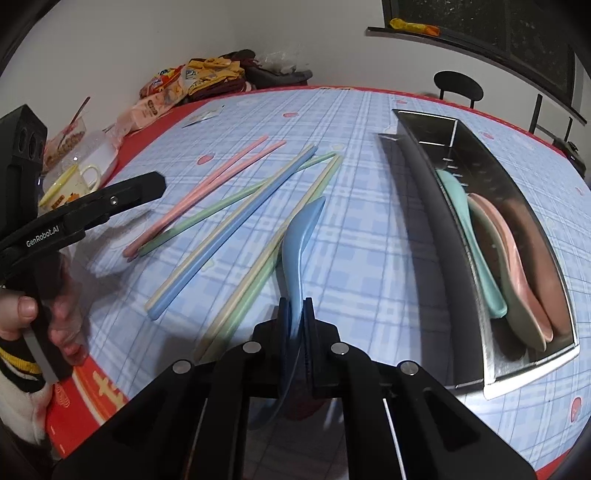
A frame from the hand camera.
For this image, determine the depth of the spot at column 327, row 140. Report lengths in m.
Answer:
0.256 meters
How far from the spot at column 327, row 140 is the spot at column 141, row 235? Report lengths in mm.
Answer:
234 millimeters
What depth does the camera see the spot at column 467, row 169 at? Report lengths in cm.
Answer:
19.4 centimeters
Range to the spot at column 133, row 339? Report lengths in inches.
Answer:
5.1 inches
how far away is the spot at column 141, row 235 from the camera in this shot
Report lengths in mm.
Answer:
183 millimeters
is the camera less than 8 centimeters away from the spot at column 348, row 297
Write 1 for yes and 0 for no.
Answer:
0
